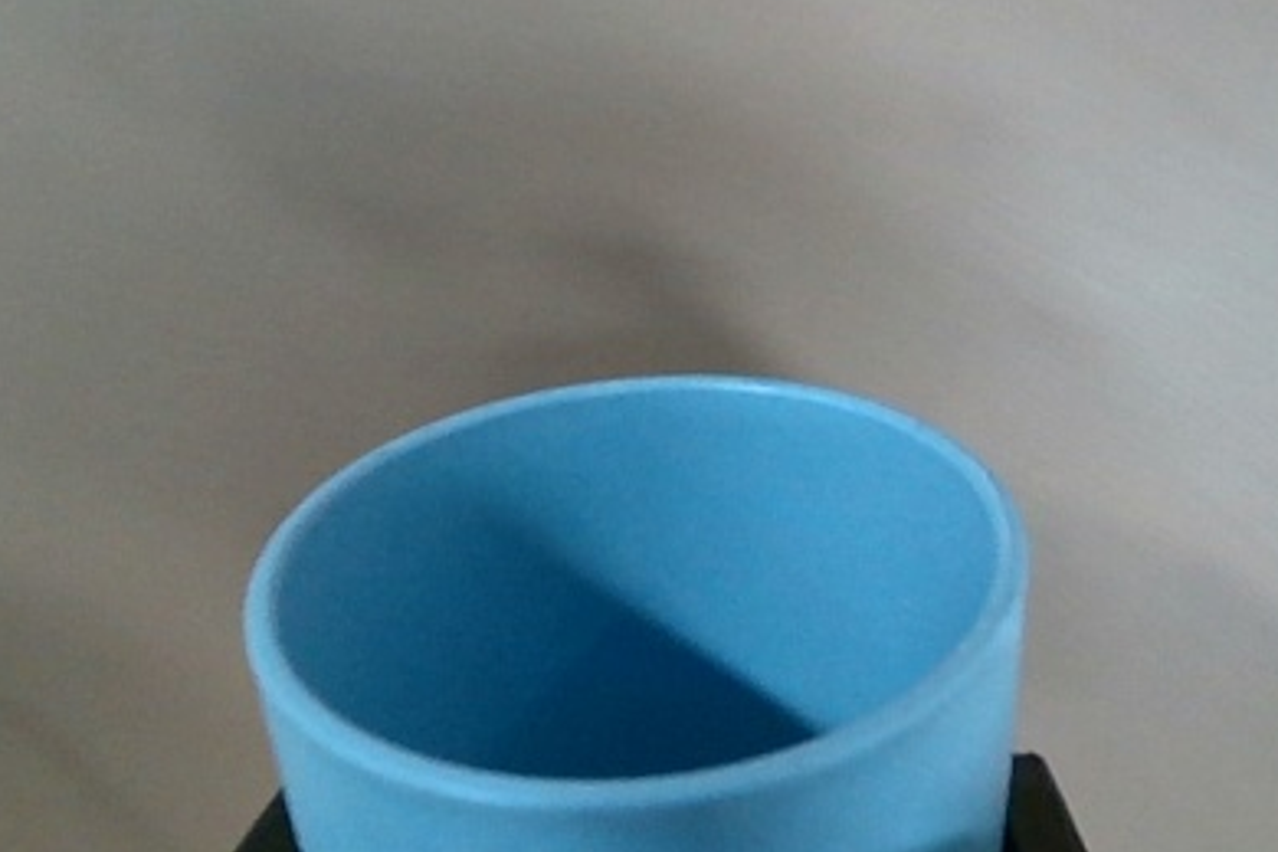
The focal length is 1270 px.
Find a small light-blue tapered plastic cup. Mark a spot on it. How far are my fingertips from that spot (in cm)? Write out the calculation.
Where the fingertips would meet: pixel (675, 801), depth ≈ 16.4 cm
Small light-blue tapered plastic cup: pixel (637, 663), depth ≈ 16.6 cm
Forward = object depth - fingertip depth = 16.6 - 16.4 = 0.2 cm
Right of the fingertips ≈ -0.5 cm
Down from the fingertips ≈ -1.7 cm
Total distance = sqrt(forward^2 + right^2 + down^2) = sqrt(0.2^2 + (-0.5)^2 + (-1.7)^2) = 1.8 cm
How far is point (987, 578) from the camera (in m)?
0.126
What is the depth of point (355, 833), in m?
0.104
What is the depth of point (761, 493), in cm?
15.6
